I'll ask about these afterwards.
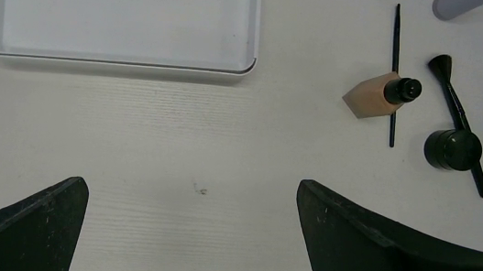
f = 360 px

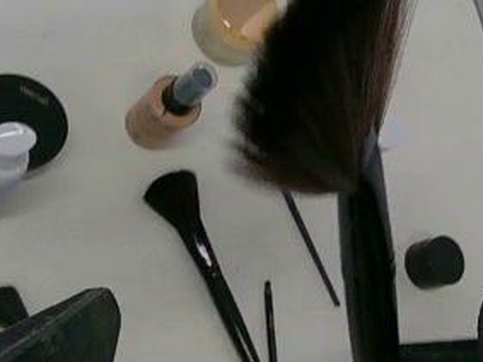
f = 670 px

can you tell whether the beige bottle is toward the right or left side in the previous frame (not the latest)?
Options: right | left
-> right
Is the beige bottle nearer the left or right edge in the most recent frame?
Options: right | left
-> left
